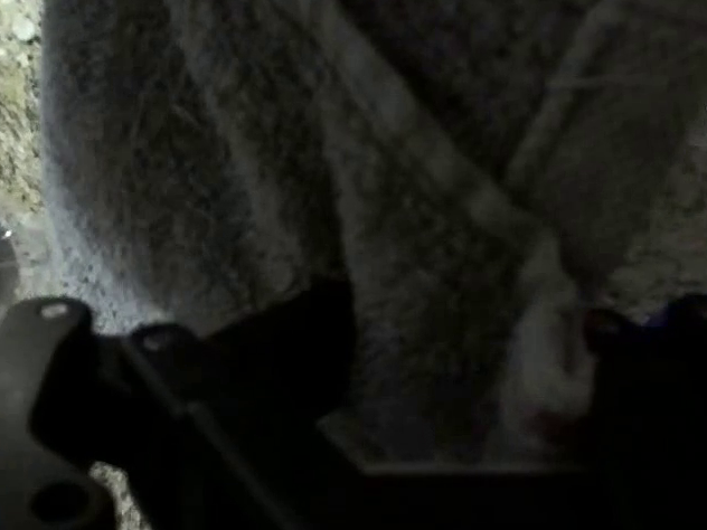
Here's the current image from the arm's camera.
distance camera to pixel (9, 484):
0.088m.
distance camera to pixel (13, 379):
0.105m.
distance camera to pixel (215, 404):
0.100m.
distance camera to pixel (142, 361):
0.114m.
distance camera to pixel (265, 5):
0.161m.
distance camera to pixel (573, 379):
0.122m.
